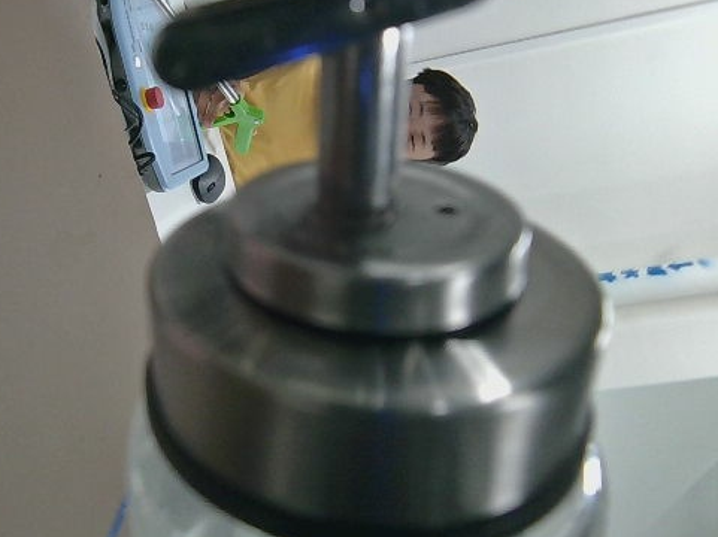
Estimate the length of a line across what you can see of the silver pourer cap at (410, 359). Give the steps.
Actual size ≈ 10.6 cm
Endpoints: (155, 351), (593, 365)
Apparent size = √((593 - 155)² + (365 - 351)²) = 438 px
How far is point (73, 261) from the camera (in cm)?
50.9
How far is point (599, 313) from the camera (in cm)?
18.6
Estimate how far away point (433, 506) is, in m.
0.146
